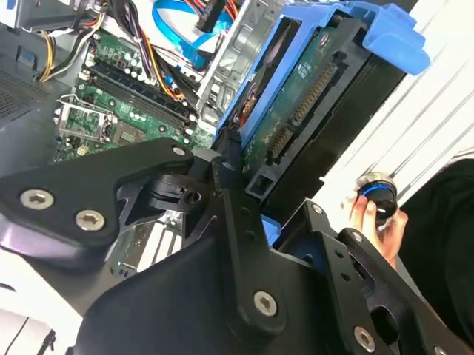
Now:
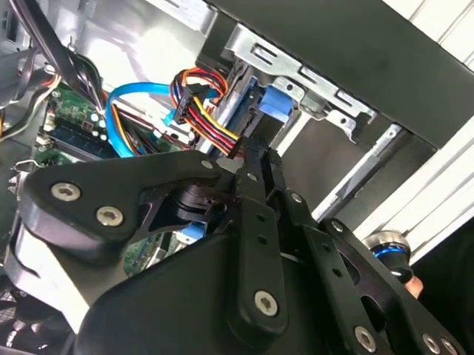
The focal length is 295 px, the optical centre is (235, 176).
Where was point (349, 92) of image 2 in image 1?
out of view
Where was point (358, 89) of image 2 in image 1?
out of view
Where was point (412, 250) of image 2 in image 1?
[399, 192]
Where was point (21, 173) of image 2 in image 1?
[65, 105]
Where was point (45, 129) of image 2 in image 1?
[87, 64]
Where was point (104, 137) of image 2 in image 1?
[134, 75]
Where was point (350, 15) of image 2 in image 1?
out of view
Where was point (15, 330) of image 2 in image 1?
hidden
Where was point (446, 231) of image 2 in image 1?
[428, 173]
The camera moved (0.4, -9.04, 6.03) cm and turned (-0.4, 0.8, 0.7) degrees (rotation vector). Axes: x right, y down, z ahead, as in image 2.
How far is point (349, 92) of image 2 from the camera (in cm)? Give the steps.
Same point in image 1: out of view, so can't triangulate
Estimated depth ≈ 14.1 cm
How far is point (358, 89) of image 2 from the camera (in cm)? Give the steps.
Same point in image 1: out of view, so can't triangulate
Estimated depth ≈ 13.8 cm
